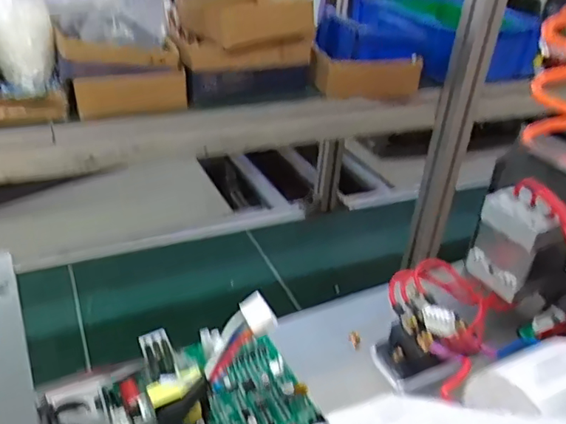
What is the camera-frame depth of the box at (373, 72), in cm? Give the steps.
Edges: (311, 69), (419, 82)
Actual size parallel to the image plane ≈ 15.3 cm
Size in the image = sqrt((419 - 311)^2 + (82 - 69)^2) = 109 px
Focal length ≈ 530 px
Distance = focal length * actual size / size in the image = 530 * 15.3 / 109 = 74.4 cm
